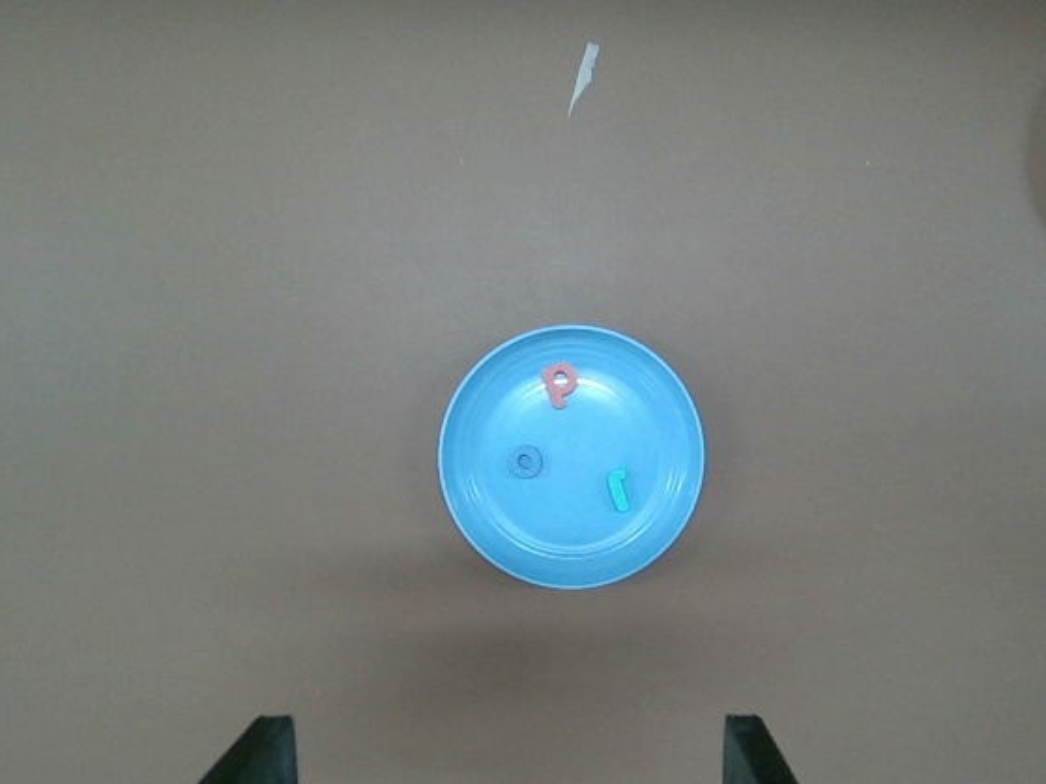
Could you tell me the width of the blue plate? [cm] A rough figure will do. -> about 20 centimeters
